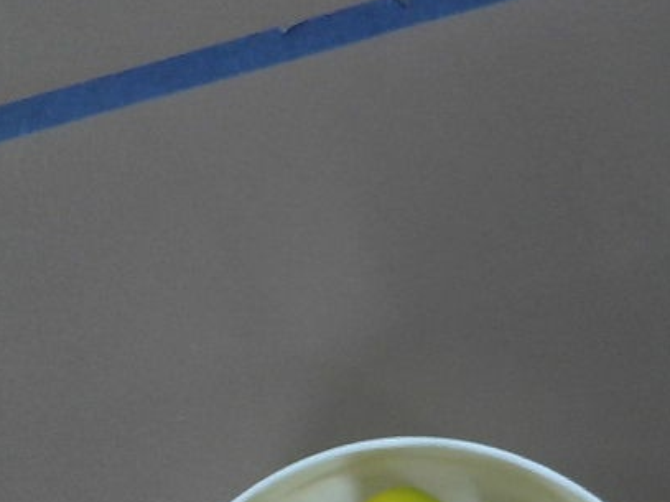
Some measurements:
Camera-to-spot at pixel (216,218) range? Roughly is fine. Spell it out.
=> Eight inches.
From this vantage point, how far off is the spot at pixel (624,394)? Roughly is fine. Spell it out.
=> Seven inches.
Give an estimate of the distance between the spot at pixel (624,394) and the spot at pixel (155,167). Roughly is fine. Spell it out.
=> Five inches.
How far from the camera would you say the spot at pixel (196,74) is? Roughly is fine. Spell it out.
=> Eight inches.
What's the depth to the spot at pixel (155,167)? Roughly is fine. Spell it out.
=> Eight inches.
The spot at pixel (446,326) — depth? Roughly is fine. Spell it out.
=> Eight inches.
Tell me how far it is between the spot at pixel (216,218) and the spot at pixel (446,326). Roughly is fine. Spell it out.
=> Three inches.
